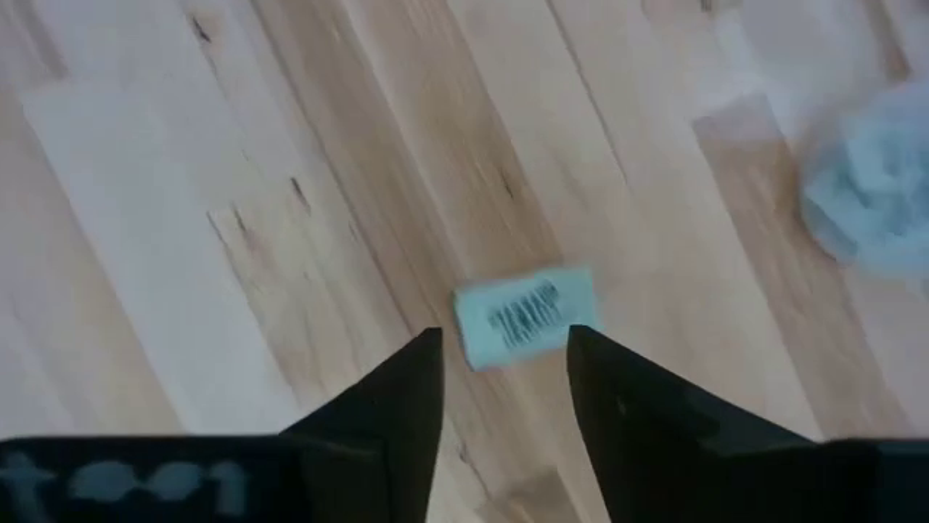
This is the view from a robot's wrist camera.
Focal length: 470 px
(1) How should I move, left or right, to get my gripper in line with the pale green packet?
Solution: right
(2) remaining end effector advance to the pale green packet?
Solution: 3.7 inches
